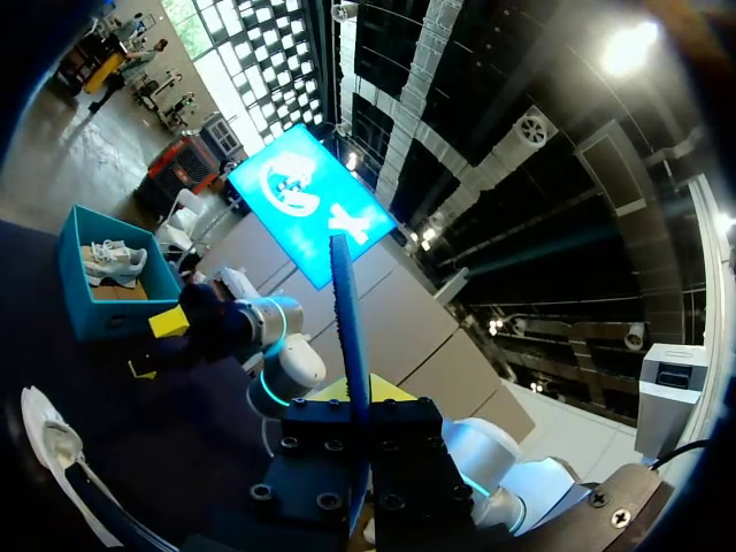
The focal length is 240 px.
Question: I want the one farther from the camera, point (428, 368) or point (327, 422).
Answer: point (428, 368)

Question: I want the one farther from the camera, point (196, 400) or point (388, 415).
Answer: point (196, 400)

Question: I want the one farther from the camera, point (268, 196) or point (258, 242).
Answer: point (258, 242)

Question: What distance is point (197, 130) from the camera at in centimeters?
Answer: 198

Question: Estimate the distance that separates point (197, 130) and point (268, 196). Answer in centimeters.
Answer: 200

